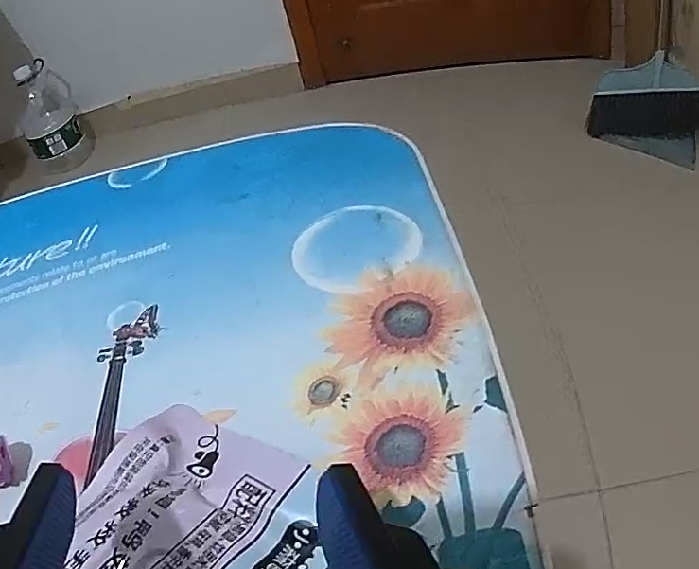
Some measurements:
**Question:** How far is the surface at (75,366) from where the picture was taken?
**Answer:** About 7.4 in.

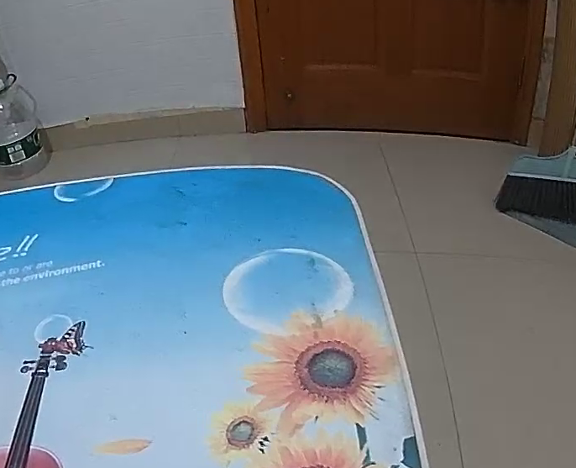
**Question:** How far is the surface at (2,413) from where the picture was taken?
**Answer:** About 5.6 in.

